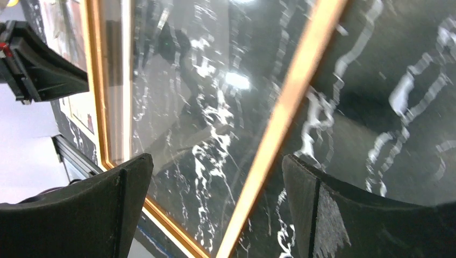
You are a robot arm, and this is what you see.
**Sideways move to line up with the pane located at (214, 47), please. Answer in a sentence.**
For the fingers to line up with the pane located at (214, 47), the hand should shift 0.5 cm left.

